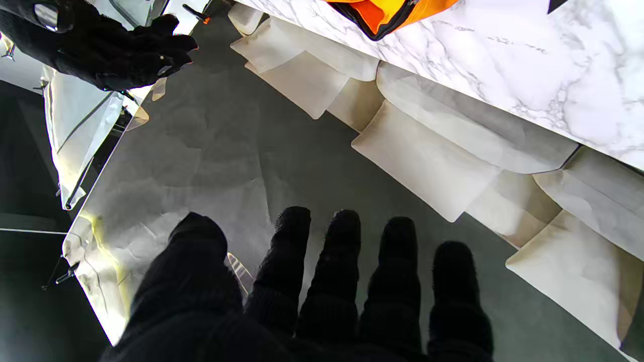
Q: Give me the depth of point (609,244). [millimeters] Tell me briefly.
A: 470mm, roughly.
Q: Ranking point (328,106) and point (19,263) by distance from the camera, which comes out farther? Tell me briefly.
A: Point (19,263).
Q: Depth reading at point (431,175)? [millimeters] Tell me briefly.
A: 621mm.
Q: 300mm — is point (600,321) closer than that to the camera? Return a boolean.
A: False
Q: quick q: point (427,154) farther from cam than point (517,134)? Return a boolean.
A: True
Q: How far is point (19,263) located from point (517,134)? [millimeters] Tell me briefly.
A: Roughly 4161mm.
